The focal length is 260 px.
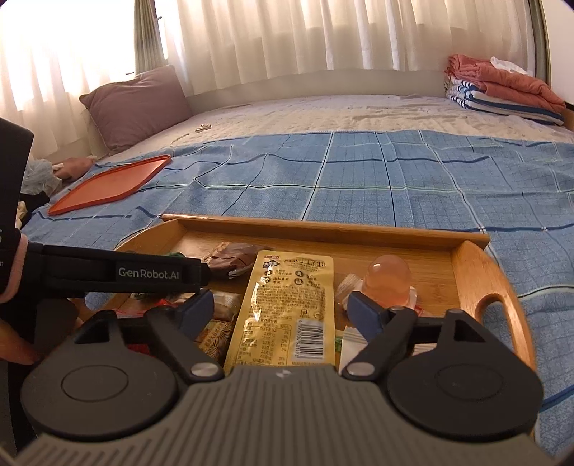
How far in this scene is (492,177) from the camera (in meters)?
0.321

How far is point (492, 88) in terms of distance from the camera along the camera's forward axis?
2.258ft

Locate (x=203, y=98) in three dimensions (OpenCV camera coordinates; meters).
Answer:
(-0.491, -0.790, 1.439)

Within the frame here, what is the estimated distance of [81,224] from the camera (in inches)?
15.85

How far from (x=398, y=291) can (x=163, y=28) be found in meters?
1.861

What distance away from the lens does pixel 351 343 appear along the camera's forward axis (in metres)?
0.143

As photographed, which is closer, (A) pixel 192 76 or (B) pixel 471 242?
(B) pixel 471 242

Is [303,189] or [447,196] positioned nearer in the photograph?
[447,196]

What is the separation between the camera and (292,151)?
1.712 ft

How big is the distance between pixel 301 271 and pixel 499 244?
0.699 feet

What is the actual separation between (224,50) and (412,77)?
40.49 inches

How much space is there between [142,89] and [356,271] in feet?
4.642

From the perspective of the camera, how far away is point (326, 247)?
0.247m

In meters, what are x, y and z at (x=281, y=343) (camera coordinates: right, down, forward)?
(-0.002, 0.070, 0.152)

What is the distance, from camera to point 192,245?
11.13 inches

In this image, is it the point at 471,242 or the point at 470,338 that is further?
the point at 471,242

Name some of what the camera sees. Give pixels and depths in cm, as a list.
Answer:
- yellow packet [287,308]: 17.3 cm
- pink jelly cup [389,278]: 16.2 cm

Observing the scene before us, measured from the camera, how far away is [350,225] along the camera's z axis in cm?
24.5
